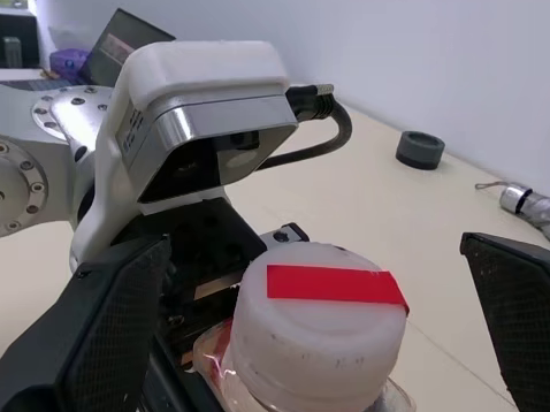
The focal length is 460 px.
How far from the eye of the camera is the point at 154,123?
118 mm

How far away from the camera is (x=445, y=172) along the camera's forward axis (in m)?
0.658

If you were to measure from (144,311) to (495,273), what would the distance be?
0.230ft

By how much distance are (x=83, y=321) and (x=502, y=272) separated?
0.251 ft

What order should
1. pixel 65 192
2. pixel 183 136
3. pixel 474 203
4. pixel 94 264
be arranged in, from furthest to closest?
pixel 474 203, pixel 65 192, pixel 183 136, pixel 94 264

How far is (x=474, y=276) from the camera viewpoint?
10.1 centimetres

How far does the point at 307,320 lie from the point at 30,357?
5.7cm

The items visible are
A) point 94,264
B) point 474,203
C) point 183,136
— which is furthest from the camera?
point 474,203

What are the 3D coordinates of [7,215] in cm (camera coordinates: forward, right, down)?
(19.8, -11.8, 0.4)

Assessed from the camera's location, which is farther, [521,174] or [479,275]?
[521,174]

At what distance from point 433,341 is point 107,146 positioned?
11.62 inches

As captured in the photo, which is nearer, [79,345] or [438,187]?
[79,345]

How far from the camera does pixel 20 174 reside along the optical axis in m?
0.190

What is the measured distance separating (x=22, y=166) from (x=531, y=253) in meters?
0.189

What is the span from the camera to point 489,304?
3.70 inches

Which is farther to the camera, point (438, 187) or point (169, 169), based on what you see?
point (438, 187)

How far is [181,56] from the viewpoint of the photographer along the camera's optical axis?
0.400ft

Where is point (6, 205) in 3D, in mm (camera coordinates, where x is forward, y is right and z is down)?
(194, -117, 0)

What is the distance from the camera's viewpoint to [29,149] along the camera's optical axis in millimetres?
188

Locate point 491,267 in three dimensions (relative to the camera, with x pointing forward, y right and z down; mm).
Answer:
(94, 45, 13)

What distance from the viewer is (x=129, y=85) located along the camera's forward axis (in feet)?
0.402

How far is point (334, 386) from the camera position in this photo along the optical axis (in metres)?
0.100

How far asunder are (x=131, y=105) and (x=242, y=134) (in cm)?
3.1
